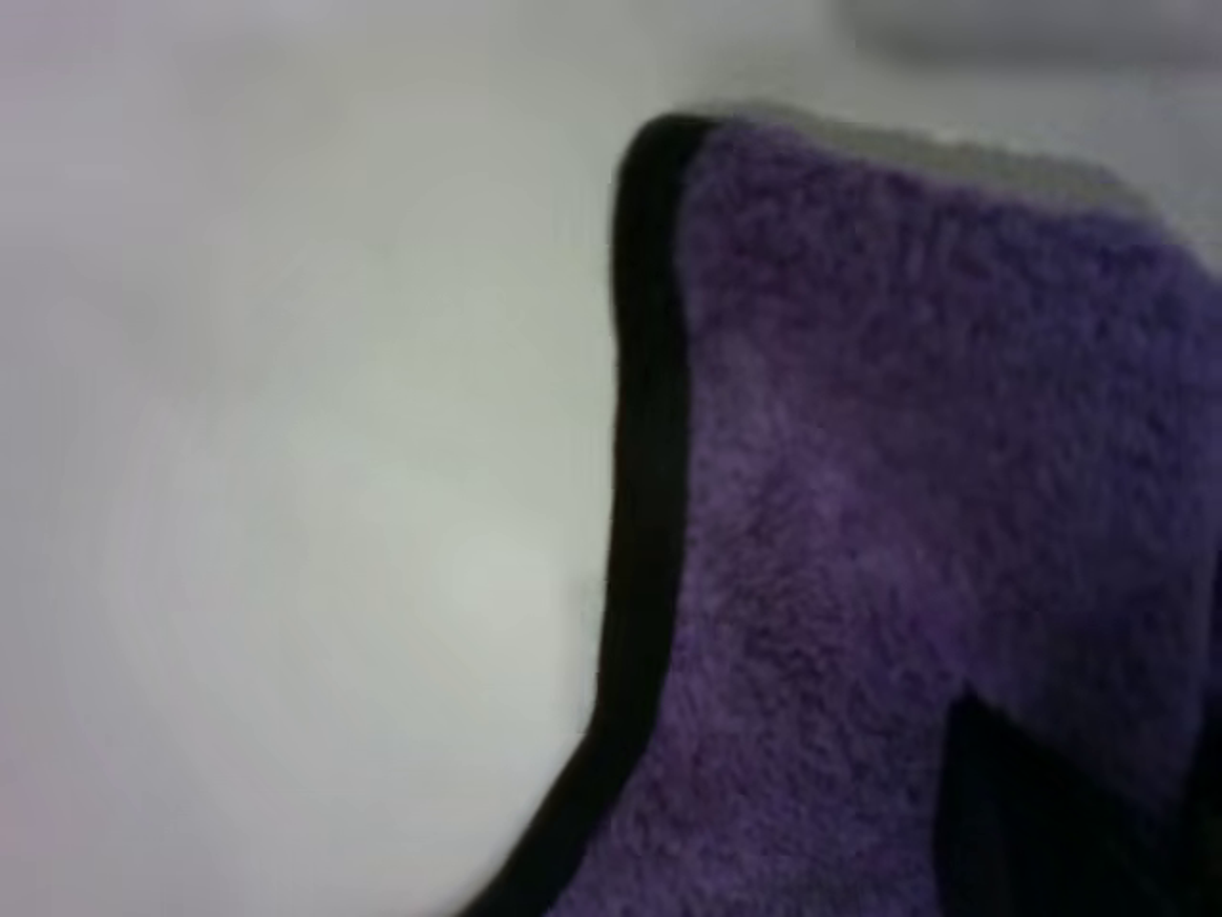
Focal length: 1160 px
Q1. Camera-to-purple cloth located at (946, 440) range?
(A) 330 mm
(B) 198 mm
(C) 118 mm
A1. (C)

